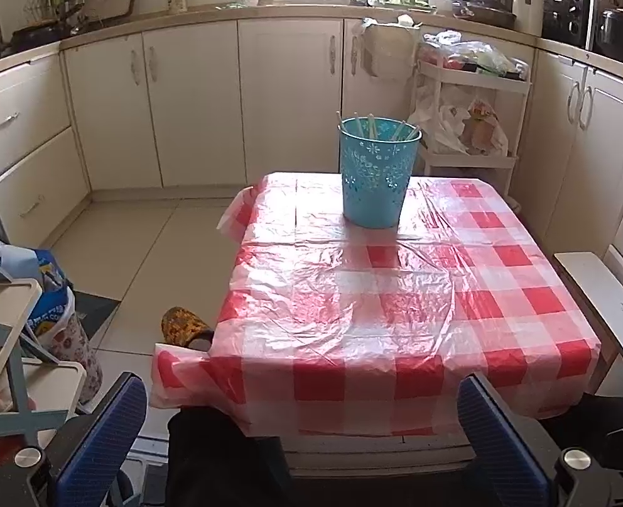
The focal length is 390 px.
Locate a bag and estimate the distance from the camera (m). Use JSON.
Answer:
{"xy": [51, 293], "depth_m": 0.636}

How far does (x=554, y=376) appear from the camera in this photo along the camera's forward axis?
404mm

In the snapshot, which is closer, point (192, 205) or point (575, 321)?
point (575, 321)

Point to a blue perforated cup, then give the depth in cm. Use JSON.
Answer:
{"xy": [378, 173], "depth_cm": 57.8}

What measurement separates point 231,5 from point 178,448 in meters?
1.77

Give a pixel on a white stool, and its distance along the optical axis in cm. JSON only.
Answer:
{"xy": [610, 306], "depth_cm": 71.5}

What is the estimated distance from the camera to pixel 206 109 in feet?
4.50

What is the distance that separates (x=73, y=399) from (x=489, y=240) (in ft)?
2.30

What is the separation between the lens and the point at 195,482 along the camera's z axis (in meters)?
0.33

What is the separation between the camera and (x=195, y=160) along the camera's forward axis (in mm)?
1499

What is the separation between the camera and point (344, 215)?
67.4cm

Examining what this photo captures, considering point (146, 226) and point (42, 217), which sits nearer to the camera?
point (42, 217)

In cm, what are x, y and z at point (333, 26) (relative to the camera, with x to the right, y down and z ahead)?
(8.3, -79.2, 118.7)

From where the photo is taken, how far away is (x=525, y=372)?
40.0cm

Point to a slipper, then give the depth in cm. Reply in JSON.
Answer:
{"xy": [186, 328], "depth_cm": 92.3}

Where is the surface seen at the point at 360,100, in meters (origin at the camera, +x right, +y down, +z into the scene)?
(0.181, -0.562, 1.344)

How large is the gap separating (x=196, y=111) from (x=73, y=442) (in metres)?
1.48

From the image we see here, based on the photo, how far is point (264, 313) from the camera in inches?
18.30

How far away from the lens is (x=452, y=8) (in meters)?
1.25

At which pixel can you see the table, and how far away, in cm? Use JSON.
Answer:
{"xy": [403, 312], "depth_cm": 47.5}

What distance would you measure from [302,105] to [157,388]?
1.17 m

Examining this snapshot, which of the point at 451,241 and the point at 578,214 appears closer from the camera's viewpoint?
the point at 451,241
